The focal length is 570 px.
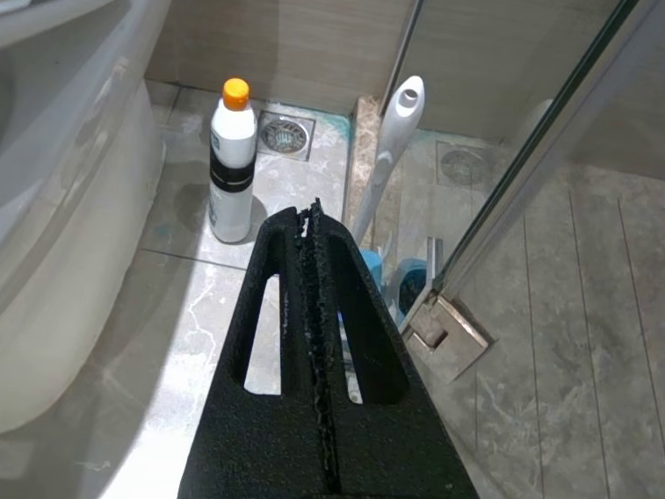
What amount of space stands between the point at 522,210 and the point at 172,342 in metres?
0.51

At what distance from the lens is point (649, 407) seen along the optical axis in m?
0.77

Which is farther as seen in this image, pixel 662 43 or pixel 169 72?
pixel 169 72

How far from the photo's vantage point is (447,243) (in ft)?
1.55

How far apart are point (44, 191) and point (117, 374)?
1.224ft

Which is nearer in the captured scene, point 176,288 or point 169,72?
point 176,288

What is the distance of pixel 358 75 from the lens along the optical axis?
942 mm

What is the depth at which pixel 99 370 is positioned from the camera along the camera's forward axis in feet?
2.28

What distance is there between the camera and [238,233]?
0.81 meters

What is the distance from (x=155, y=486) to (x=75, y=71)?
47.4 cm

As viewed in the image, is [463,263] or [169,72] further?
[169,72]

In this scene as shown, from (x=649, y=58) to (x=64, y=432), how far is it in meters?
0.67

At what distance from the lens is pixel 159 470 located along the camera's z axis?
0.65 m

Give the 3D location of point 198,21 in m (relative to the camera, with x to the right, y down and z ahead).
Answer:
(-0.211, -0.357, 0.867)

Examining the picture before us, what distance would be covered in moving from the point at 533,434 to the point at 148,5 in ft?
2.16

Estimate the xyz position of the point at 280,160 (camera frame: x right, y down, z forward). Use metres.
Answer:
(-0.090, -0.147, 0.935)

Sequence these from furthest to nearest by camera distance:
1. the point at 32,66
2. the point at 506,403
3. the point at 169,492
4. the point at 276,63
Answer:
the point at 276,63 > the point at 506,403 > the point at 169,492 > the point at 32,66

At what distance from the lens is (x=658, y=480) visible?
74.5 centimetres

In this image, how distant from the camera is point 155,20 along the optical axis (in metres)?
0.53

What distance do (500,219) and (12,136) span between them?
35.2 cm

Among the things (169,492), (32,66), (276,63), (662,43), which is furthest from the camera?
(276,63)

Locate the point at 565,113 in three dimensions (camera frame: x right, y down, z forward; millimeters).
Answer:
(123, -73, 326)

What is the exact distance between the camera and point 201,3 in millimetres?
845
